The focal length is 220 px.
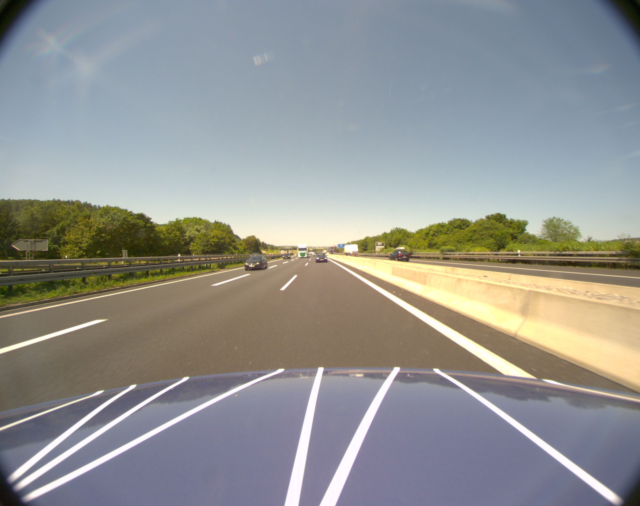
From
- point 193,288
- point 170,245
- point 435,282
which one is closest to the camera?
point 435,282

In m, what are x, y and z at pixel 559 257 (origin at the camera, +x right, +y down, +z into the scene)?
(20.19, 0.14, 19.03)

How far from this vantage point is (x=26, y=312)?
7.64 metres

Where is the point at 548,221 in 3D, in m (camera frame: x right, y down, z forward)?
(59.47, -9.01, 58.82)

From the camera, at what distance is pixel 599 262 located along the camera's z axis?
1507 cm

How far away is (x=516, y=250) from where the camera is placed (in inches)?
862

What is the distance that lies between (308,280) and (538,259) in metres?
20.4

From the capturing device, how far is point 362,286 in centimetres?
1043

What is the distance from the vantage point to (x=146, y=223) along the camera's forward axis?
42232 millimetres

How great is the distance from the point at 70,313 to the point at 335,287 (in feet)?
30.2

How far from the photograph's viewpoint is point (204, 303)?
7872 millimetres

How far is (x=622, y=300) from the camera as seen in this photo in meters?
4.32

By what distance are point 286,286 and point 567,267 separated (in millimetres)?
21325

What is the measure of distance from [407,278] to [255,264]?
16058 millimetres

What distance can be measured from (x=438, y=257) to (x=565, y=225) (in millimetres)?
48075

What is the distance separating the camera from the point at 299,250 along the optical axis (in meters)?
65.0

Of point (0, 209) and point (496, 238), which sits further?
point (0, 209)

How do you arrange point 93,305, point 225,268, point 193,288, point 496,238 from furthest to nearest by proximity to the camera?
1. point 496,238
2. point 225,268
3. point 193,288
4. point 93,305

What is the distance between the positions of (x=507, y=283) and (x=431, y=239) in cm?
7693

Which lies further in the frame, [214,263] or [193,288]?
[214,263]

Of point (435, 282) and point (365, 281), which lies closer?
point (435, 282)

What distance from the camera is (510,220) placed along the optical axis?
207 feet

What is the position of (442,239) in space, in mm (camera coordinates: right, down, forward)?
(40639, -5386, 75504)
